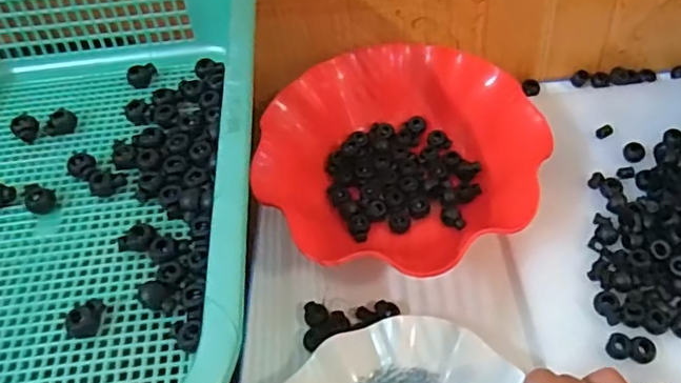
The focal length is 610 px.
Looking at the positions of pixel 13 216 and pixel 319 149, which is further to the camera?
pixel 319 149

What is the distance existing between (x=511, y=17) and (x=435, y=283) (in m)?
0.246

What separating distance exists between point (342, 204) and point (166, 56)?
0.187 meters

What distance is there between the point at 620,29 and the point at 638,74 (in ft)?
0.190

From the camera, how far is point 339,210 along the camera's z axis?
51.0 cm

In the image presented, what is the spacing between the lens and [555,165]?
0.508 metres

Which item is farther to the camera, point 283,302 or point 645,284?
point 283,302

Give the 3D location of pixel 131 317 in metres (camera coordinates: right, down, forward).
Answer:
(-0.119, 0.072, 0.371)

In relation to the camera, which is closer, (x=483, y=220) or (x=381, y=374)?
(x=381, y=374)

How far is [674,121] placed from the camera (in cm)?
51.7

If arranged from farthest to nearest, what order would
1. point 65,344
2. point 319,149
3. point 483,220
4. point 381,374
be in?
point 319,149 > point 483,220 > point 381,374 > point 65,344

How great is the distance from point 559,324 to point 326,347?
167 mm

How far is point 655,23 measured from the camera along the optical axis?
1.747 ft

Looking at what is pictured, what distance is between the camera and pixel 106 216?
1.366 ft

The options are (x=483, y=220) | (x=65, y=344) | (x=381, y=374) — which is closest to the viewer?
(x=65, y=344)

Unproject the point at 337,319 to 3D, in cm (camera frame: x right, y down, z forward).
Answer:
(0.0, 9.4, 46.0)

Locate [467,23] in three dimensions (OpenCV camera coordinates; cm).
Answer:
(11.5, -15.1, 53.2)

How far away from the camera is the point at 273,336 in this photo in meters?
0.465

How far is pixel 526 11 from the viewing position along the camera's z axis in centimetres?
52.1

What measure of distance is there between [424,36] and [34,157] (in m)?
0.325

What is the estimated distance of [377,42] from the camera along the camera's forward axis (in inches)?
21.50

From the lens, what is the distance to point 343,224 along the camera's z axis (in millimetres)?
505

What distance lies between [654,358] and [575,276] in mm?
77
